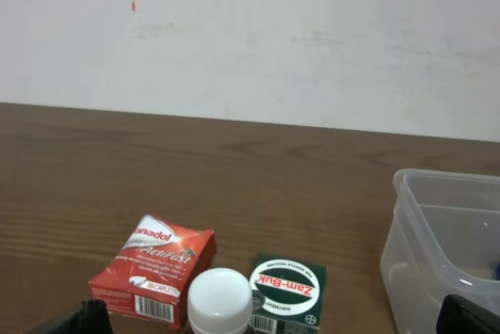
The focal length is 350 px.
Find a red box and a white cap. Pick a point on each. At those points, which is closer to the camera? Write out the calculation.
Red box: at (141, 286), depth ≈ 25.4 cm
White cap: at (219, 295), depth ≈ 15.9 cm
Compare the depths: 15.9 < 25.4
Closer to the camera: white cap
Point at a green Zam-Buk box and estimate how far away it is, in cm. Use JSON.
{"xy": [288, 281], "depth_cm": 27.9}
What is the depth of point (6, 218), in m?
0.355
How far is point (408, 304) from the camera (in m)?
0.260
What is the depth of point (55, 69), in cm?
56.4
